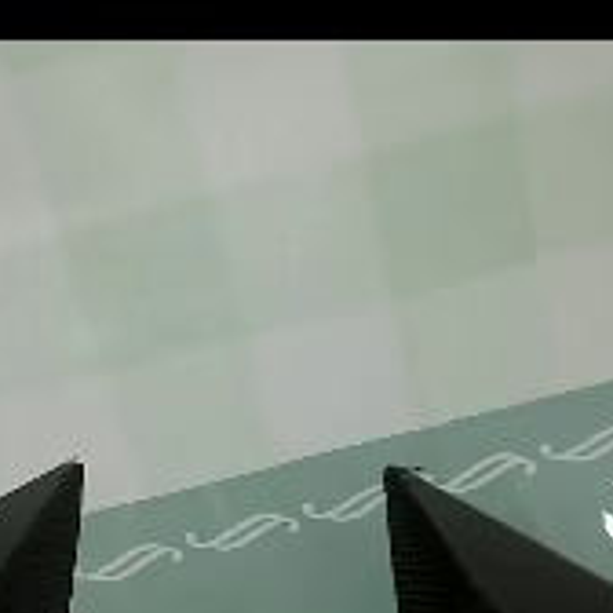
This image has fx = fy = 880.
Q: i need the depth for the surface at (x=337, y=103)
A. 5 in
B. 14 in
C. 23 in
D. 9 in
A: D
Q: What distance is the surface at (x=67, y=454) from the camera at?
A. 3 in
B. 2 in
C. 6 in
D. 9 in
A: D
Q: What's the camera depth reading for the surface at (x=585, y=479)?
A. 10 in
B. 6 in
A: A
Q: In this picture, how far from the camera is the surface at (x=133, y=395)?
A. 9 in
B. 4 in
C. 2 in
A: A
